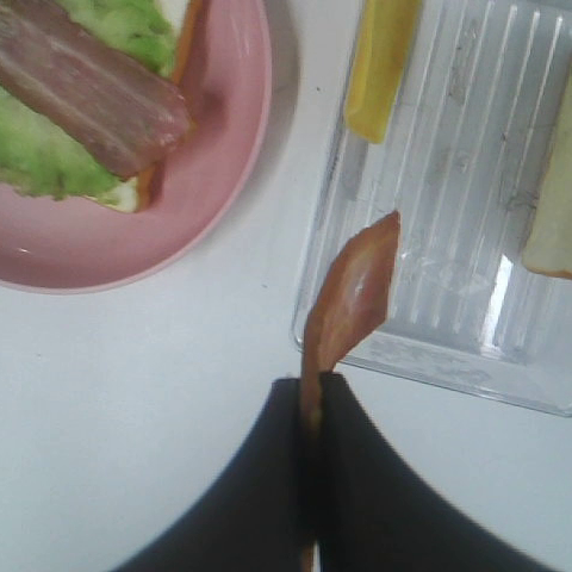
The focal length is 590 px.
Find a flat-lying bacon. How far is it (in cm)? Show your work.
Position in the image: (126, 113)
Endpoints: (25, 103), (80, 27)
Size in pixels = sqrt((80 - 25)^2 + (103 - 27)^2) = 94 px
Physical size ≈ 4.2 cm
Distance = focal length * physical size / size in pixels = 590 * 4.2 / 94 = 26.4 cm
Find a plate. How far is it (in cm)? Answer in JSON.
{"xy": [42, 244], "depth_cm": 29.7}
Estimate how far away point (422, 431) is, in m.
0.315
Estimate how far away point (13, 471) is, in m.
0.326
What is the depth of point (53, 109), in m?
0.266
